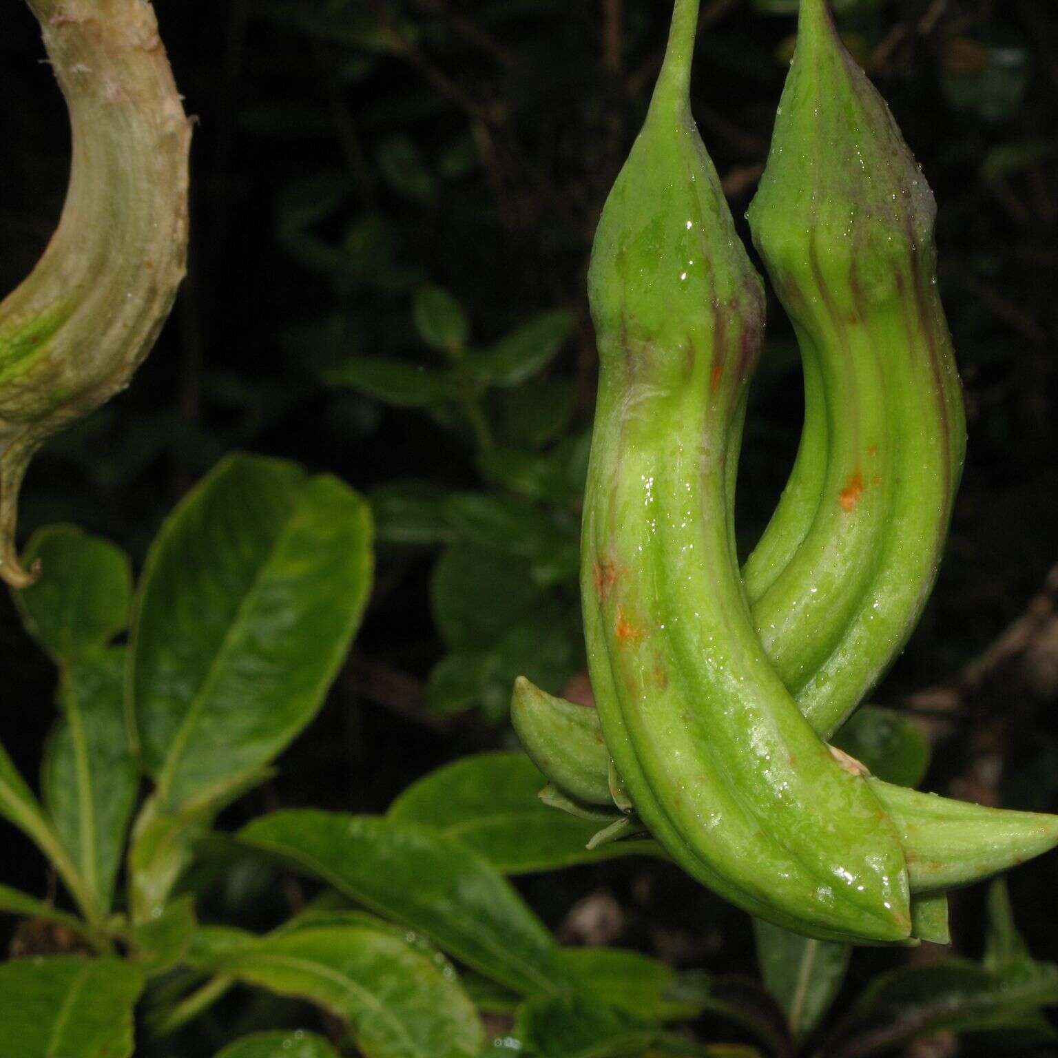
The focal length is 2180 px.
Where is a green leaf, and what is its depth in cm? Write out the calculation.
Position in the image: (243, 620)
Opposite edges: (167, 808), (302, 470)
Size in the image = √((302 − 167)² + (808 − 470)²) = 364 px
Actual size ≈ 4.0 cm
Distance = focal length × actual size / size in the image = 2180 × 4.0 / 364 = 24.0 cm
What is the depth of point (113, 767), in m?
0.242
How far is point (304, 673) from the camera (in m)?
0.237
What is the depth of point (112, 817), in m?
0.237
